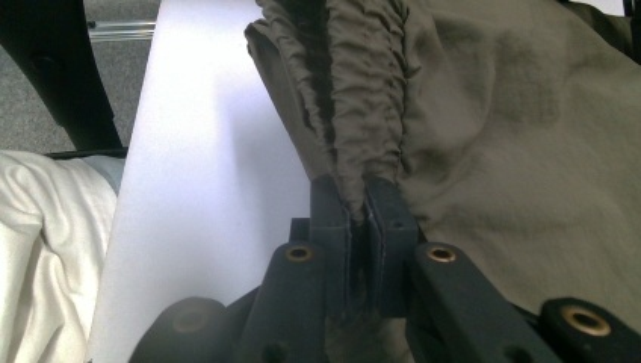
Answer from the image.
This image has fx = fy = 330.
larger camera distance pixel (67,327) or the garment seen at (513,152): pixel (67,327)
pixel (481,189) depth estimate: 6 inches
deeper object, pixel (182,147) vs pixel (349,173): pixel (182,147)
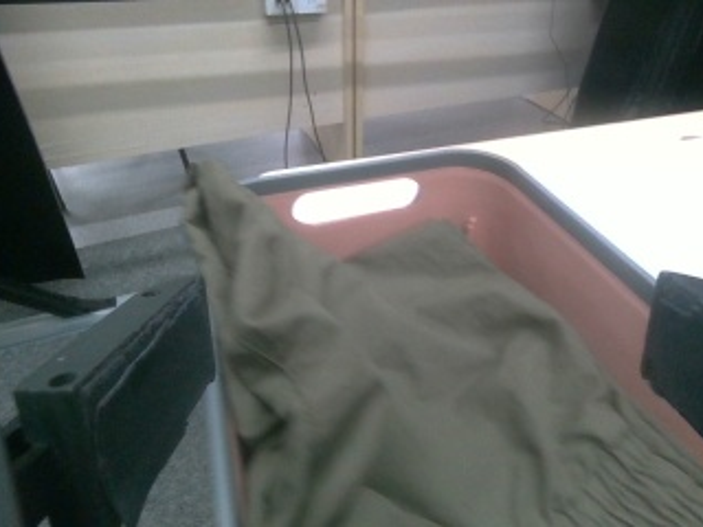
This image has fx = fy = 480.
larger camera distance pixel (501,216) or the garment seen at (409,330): pixel (501,216)
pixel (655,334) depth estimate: 3 inches
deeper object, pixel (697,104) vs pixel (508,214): pixel (697,104)
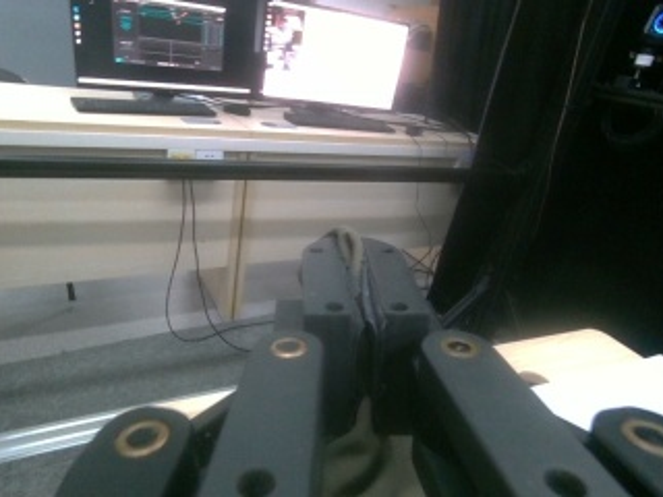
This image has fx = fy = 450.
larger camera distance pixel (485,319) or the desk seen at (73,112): pixel (485,319)
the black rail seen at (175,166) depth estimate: 38 inches
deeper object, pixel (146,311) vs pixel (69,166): pixel (146,311)
